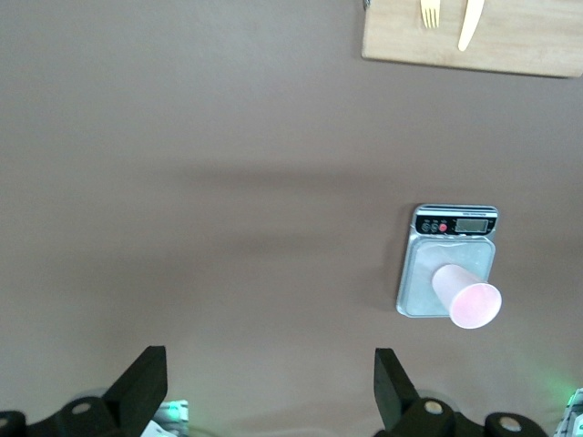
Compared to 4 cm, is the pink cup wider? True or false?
true
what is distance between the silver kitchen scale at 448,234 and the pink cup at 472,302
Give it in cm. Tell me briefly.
Around 11.9 cm, point to point.
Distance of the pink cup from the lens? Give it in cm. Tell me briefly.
49.9 cm from the camera.
